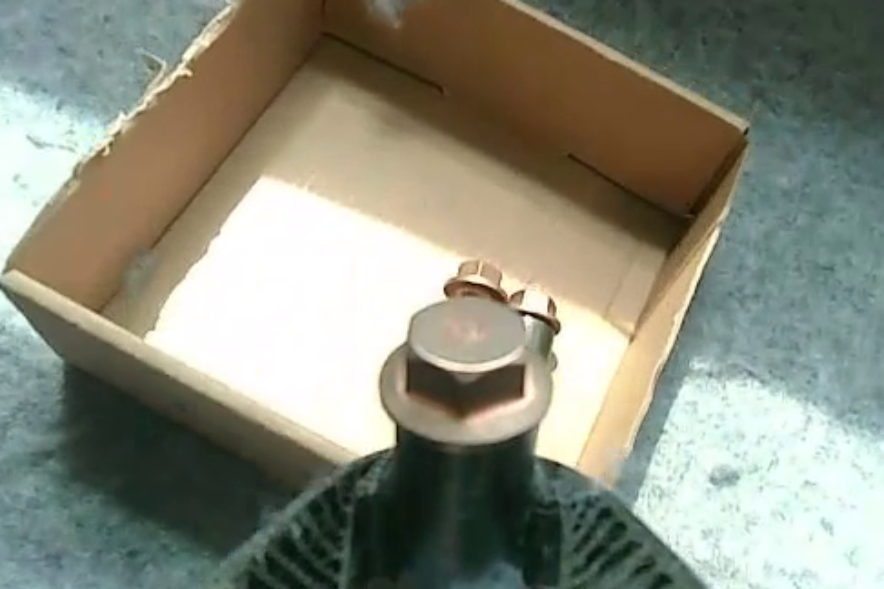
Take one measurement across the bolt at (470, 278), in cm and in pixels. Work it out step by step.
Real size ~ 1.5 cm
Edge pixels: (452, 277), (501, 282)
Size in the image = sqrt((501 - 452)**2 + (282 - 277)**2) = 49 px
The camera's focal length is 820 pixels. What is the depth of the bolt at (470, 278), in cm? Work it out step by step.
Depth = focal length * real size / size in the image = 820 * 1.5 / 49 = 25.1 cm
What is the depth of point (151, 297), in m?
0.251
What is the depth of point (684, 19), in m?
0.349
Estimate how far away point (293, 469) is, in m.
0.217
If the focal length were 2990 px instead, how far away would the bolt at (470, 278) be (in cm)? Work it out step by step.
Depth = focal length * real size / size in the image = 2990 * 1.5 / 49 = 91.5 cm
